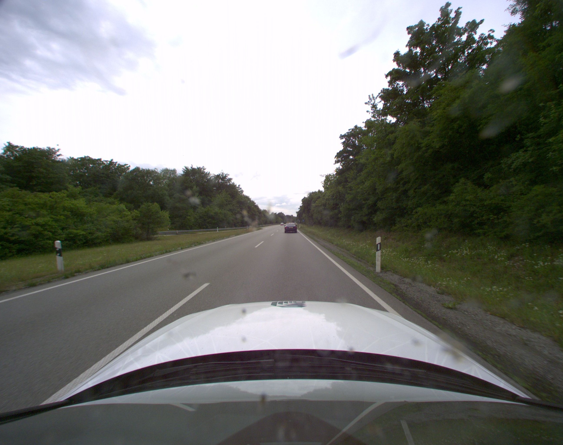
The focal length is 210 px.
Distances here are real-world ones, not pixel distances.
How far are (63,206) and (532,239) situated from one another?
1122 inches

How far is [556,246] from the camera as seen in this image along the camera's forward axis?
226 inches

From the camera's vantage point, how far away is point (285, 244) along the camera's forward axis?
49.3 feet

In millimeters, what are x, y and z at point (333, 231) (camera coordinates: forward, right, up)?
(29224, 6618, -1427)

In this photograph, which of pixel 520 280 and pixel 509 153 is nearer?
pixel 520 280

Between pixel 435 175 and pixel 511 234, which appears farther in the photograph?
pixel 435 175

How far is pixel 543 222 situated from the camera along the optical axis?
19.5 feet

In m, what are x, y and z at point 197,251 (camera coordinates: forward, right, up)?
(11.94, -4.99, -1.68)

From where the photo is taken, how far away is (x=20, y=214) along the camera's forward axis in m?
14.4

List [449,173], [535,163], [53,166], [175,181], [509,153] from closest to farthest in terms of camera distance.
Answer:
[535,163] < [509,153] < [449,173] < [53,166] < [175,181]

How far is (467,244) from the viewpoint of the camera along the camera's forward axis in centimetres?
782

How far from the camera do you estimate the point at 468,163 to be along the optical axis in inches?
398

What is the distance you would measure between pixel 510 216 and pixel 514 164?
66.1 inches

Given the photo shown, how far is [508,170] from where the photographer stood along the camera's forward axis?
7.55m

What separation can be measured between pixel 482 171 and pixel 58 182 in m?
65.3

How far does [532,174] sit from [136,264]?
1370 centimetres

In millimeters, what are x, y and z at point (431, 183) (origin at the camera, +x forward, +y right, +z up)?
(9905, 6857, 1753)

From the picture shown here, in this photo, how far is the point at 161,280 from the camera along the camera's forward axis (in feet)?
19.1

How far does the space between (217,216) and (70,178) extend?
31.4 metres

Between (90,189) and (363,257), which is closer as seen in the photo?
(363,257)

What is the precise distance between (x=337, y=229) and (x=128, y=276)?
25.2 meters

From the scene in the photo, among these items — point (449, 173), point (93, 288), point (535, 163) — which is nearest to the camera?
point (93, 288)

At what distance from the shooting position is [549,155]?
5393 millimetres
